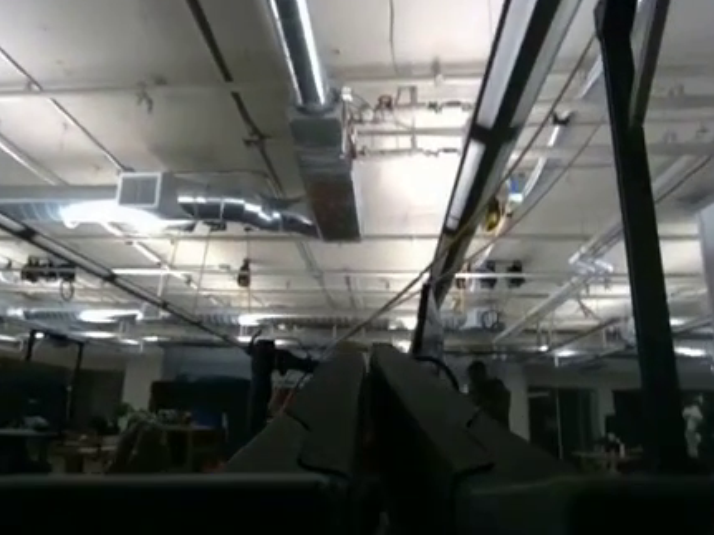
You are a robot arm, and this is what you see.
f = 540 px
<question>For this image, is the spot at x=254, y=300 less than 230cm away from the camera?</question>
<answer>no</answer>
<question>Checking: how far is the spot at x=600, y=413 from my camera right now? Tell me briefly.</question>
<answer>Close to 519cm.</answer>
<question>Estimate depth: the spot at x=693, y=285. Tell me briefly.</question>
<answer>About 511cm from the camera.</answer>
